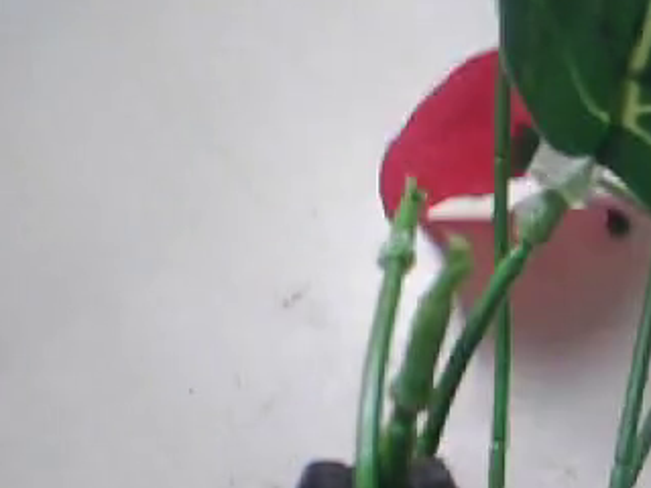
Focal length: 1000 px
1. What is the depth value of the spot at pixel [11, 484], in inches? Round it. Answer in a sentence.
In camera coordinates, the spot at pixel [11, 484] has a depth of 15 inches.
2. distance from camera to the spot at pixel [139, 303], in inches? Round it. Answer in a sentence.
The camera sees the spot at pixel [139, 303] at a depth of 16 inches.
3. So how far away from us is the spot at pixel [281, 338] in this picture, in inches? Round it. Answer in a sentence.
The estimated depth of the spot at pixel [281, 338] from the camera is 14 inches.
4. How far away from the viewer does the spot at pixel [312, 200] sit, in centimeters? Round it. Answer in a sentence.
In this image, the depth of the spot at pixel [312, 200] is roughly 40 centimeters.
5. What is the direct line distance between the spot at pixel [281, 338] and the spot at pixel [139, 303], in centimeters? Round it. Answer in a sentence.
Between the spot at pixel [281, 338] and the spot at pixel [139, 303], the distance is 7 centimeters.
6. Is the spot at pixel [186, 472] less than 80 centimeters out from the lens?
yes
